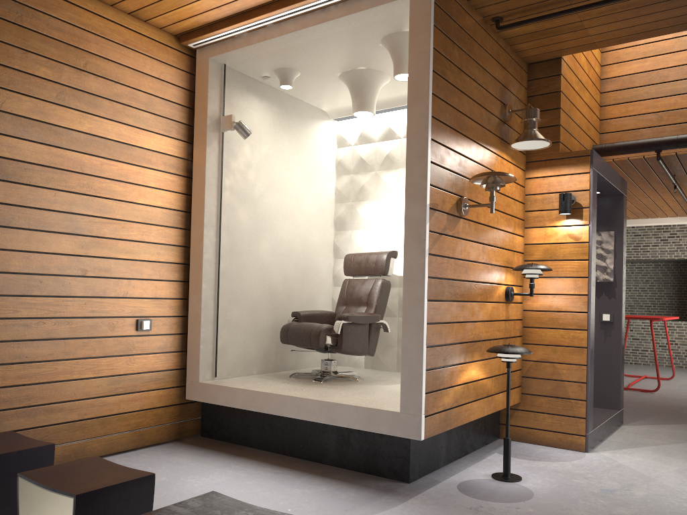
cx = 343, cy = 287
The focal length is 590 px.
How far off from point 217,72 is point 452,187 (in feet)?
7.01

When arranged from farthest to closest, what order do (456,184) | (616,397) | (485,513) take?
(616,397) → (456,184) → (485,513)

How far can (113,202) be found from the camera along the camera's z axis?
4.05 metres

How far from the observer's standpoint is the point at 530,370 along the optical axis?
4.76m

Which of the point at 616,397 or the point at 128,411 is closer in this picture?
the point at 128,411

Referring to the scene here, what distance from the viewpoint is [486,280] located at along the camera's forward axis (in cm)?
415

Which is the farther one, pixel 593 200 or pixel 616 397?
pixel 616 397

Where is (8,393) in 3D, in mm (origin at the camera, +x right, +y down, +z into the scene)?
(-1971, 628, 3496)

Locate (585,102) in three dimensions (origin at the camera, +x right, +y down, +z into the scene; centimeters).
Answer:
(217, -166, 534)

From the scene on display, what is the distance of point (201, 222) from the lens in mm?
4493

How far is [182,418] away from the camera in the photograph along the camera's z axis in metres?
4.55

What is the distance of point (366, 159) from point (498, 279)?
1.96m

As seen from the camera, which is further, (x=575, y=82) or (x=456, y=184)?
(x=575, y=82)

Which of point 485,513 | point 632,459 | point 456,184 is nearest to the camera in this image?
point 485,513

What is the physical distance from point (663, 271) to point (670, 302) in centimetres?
64

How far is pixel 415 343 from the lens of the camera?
3.42 m

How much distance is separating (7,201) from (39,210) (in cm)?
20

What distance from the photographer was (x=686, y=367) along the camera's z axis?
430 inches

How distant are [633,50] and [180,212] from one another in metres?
4.51

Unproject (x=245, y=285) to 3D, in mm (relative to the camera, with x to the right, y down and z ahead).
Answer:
(-801, -15, 4840)

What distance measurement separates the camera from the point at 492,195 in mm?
3662

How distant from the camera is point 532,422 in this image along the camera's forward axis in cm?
474

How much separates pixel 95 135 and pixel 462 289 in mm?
2623
